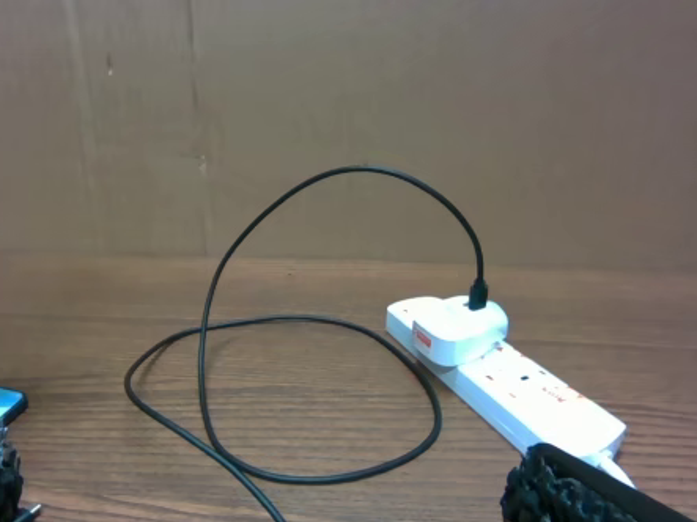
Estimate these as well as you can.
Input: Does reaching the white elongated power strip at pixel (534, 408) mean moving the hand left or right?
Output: right
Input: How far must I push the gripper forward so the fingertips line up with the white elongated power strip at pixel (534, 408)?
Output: roughly 19.8 centimeters
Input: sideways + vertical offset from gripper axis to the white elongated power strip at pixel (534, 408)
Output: right: 16.9 centimeters; down: 14.3 centimeters
